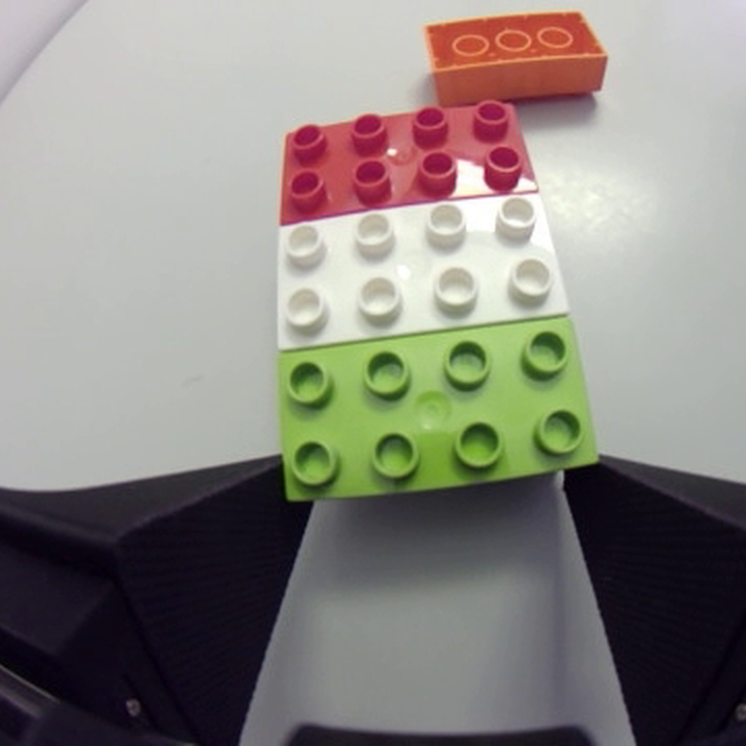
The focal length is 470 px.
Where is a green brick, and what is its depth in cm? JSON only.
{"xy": [386, 400], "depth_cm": 9.8}
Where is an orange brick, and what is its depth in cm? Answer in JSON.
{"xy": [529, 54], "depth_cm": 14.8}
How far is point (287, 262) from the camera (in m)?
0.110
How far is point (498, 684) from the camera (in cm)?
10.6
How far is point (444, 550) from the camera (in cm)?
12.0
